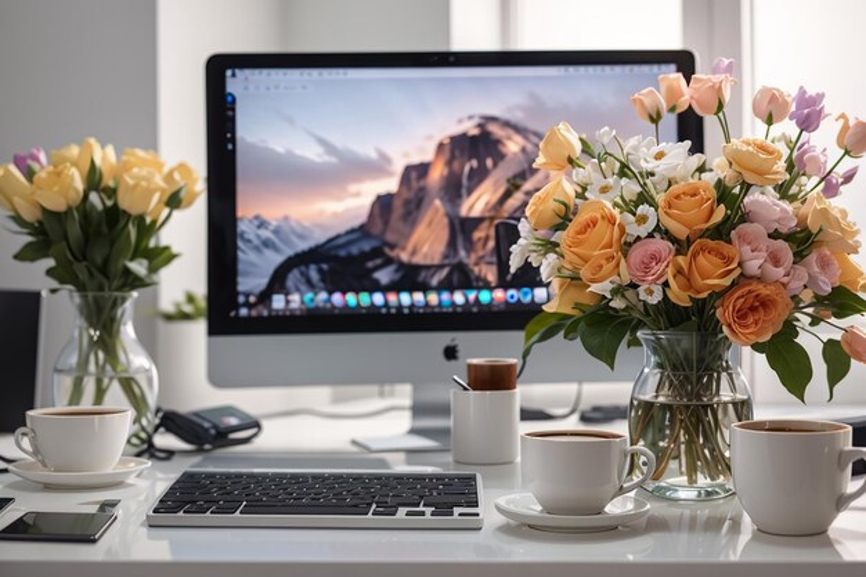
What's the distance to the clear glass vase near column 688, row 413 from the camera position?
1.55 m
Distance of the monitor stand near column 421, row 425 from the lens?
2.00 m
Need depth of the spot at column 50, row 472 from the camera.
1.63 m
